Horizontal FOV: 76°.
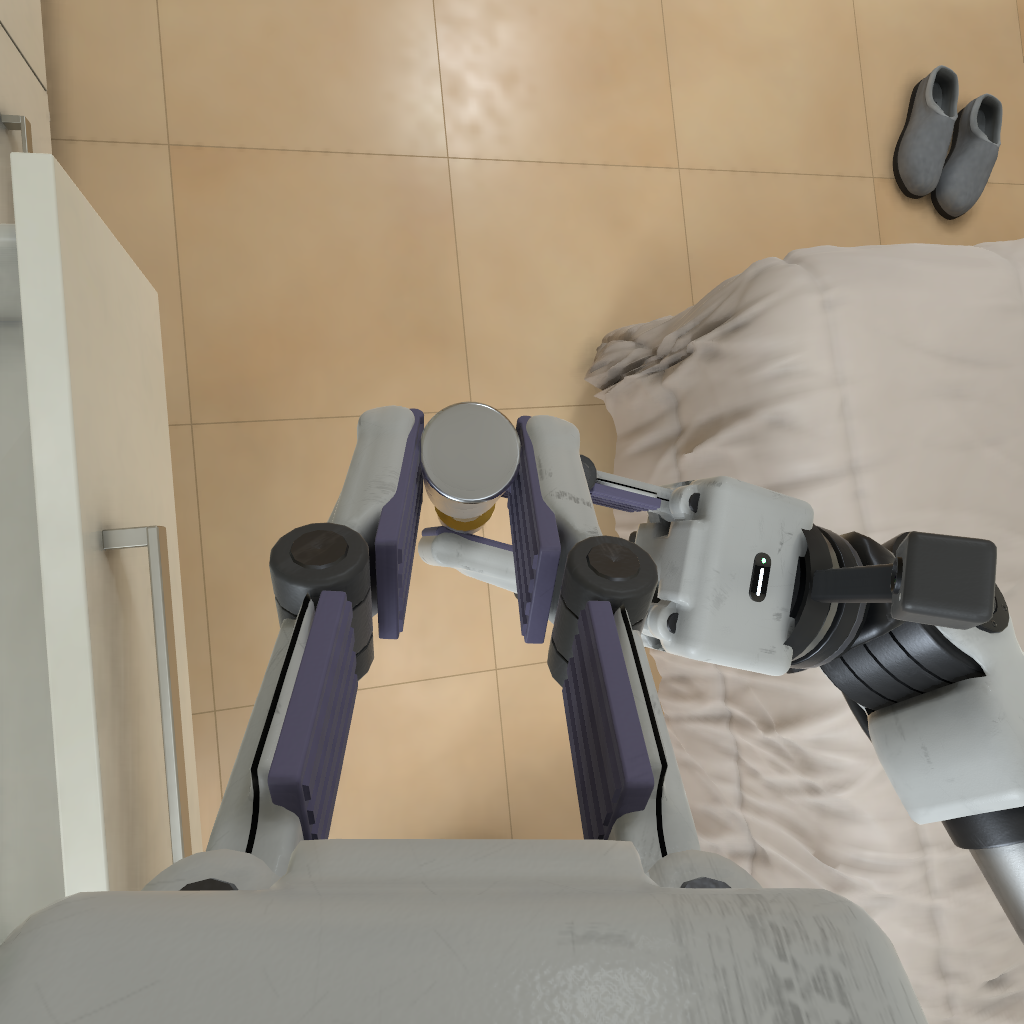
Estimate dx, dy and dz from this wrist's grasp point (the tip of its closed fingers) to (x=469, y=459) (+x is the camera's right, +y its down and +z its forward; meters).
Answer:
(0.001, -0.008, -0.005)

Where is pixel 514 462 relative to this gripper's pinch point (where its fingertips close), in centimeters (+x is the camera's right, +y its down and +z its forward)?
(1.0, -0.7, -0.4)

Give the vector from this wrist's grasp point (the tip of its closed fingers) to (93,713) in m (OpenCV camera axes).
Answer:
(-0.183, 0.096, 0.166)

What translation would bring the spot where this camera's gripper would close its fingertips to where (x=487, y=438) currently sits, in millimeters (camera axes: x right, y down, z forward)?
(4, -12, -5)

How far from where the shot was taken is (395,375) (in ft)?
3.654

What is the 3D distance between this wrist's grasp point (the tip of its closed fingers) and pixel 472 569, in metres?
0.095

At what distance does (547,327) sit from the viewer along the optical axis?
1.184 meters

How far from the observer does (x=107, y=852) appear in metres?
0.301

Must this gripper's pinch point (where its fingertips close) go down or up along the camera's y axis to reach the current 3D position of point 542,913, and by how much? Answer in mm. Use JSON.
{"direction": "down", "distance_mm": 35}

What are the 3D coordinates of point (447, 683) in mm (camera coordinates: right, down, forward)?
(-109, 290, 1108)

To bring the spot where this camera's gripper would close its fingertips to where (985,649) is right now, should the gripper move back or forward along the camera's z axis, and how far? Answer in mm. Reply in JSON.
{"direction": "forward", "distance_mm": 135}

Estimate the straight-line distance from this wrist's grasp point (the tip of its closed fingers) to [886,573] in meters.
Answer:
0.153

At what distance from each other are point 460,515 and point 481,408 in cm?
3.9

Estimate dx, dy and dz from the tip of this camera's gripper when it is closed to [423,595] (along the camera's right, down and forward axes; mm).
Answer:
(-140, 144, 970)

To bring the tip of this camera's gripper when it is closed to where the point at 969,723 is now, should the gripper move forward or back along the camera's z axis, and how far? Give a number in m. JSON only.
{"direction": "forward", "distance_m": 0.128}

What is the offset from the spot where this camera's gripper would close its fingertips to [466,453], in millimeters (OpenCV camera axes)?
(0, -9, -5)

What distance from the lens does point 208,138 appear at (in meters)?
1.061

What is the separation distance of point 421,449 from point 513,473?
0.062ft

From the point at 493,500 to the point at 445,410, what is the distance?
0.069ft

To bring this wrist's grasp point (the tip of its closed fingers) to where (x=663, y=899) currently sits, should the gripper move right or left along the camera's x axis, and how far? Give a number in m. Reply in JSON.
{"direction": "right", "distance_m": 0.022}
